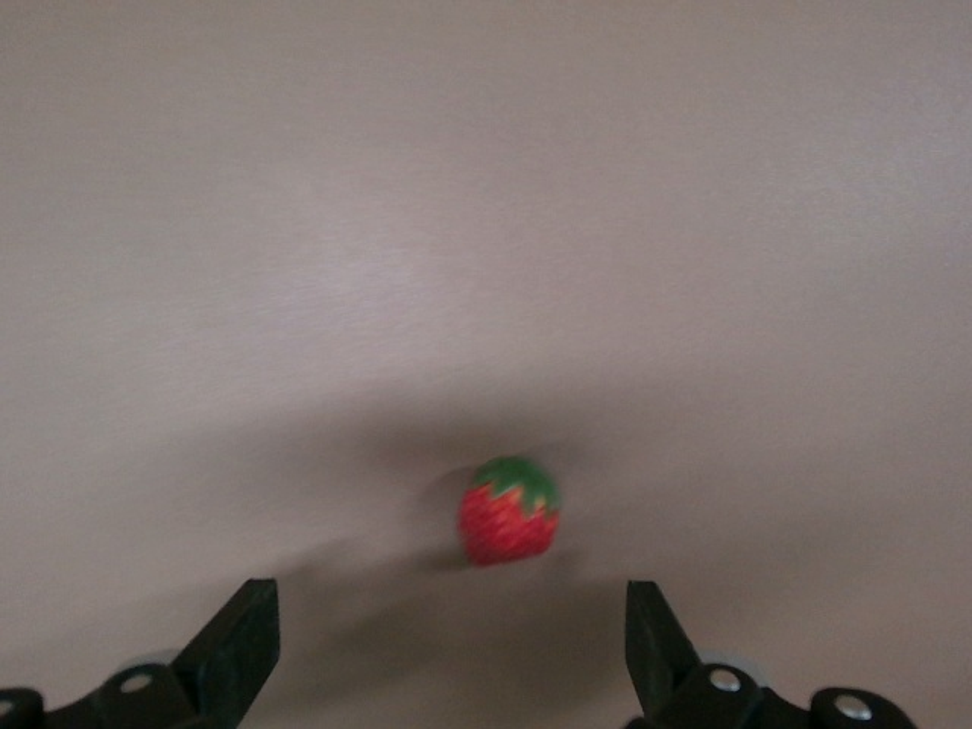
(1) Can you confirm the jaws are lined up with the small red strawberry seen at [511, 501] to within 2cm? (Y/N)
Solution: N
